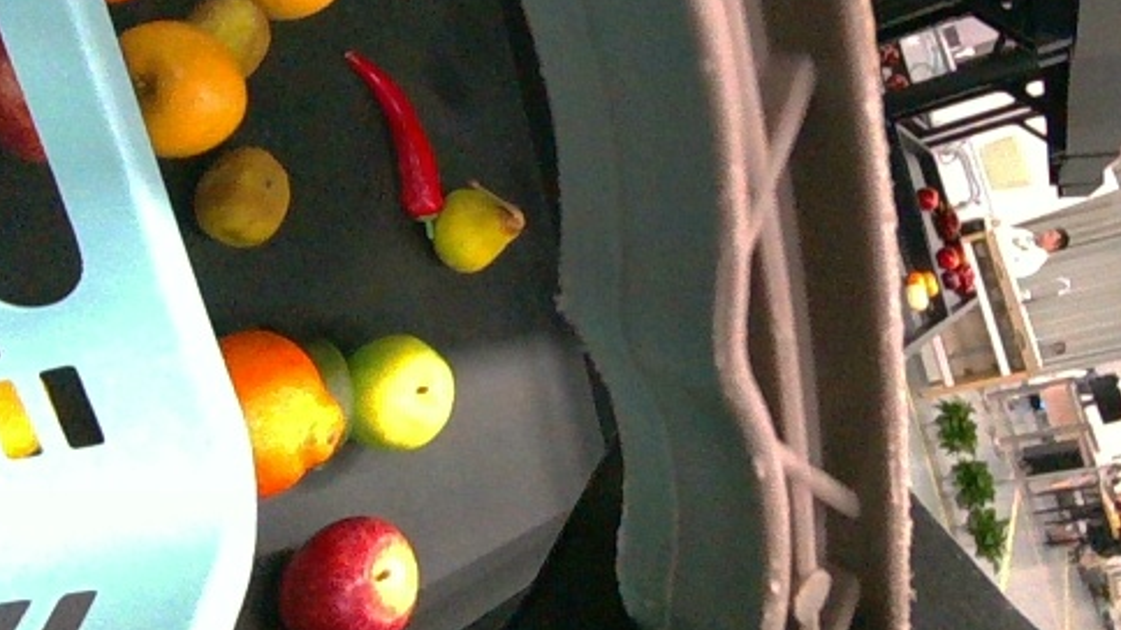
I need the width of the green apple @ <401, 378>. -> Something like 6.8 centimetres.
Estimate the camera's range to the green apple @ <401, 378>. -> Estimated at 62.3 centimetres.
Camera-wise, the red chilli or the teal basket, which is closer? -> That would be the teal basket.
